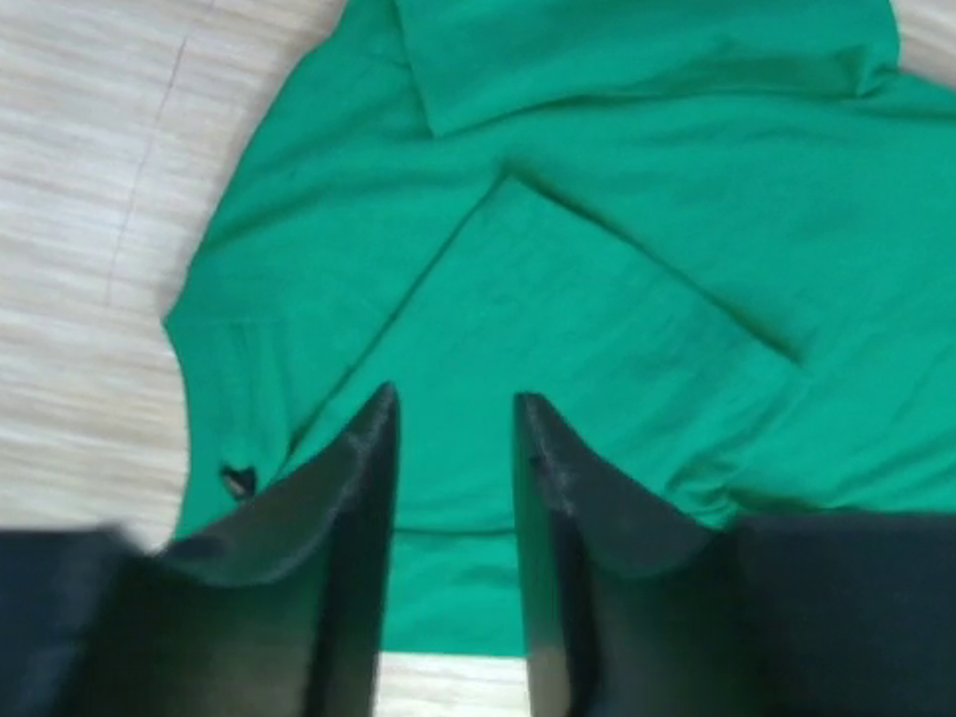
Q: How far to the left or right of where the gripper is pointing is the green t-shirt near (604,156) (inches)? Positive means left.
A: -2.0
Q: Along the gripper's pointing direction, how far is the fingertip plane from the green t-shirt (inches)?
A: 5.6
